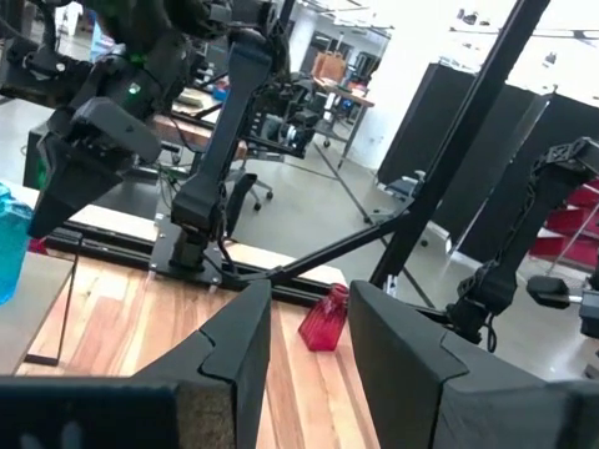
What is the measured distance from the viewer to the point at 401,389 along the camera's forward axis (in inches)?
2.93

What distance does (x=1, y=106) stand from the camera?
344.3 centimetres

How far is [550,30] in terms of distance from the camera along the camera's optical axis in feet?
14.203

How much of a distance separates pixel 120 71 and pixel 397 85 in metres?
5.535

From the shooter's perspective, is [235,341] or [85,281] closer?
[235,341]

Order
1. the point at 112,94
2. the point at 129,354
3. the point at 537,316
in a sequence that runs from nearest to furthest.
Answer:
the point at 112,94 < the point at 129,354 < the point at 537,316

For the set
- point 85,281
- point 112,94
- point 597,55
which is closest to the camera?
point 112,94

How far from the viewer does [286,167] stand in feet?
15.863

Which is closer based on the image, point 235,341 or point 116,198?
point 235,341

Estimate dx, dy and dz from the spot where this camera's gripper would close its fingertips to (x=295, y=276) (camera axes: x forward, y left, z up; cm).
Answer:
(64.2, 1.3, -7.6)

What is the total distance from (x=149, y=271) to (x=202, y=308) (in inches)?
4.78

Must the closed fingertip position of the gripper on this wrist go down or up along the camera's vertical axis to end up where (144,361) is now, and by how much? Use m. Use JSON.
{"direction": "down", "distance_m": 0.159}

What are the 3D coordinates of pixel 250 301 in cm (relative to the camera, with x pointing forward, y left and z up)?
(8.9, 1.1, -1.7)

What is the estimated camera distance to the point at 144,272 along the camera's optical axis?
68.1 centimetres

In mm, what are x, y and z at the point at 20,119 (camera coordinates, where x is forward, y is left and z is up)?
(3374, 2427, 919)

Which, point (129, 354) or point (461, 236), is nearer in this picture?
point (129, 354)

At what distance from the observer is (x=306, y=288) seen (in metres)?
0.812

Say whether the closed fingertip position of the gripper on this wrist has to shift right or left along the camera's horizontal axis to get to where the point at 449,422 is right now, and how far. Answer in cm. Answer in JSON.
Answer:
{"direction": "right", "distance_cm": 1.7}

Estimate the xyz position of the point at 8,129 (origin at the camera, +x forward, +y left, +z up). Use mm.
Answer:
(3106, 2340, 768)

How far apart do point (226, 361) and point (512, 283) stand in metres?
0.866

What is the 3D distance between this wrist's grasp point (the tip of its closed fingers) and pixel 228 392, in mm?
57

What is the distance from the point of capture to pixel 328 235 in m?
3.457

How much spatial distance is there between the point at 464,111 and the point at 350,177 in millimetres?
4604

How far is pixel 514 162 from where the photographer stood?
3608 millimetres

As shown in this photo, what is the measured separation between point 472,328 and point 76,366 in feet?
2.480

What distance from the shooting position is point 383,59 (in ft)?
17.486

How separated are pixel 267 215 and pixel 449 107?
261.4cm
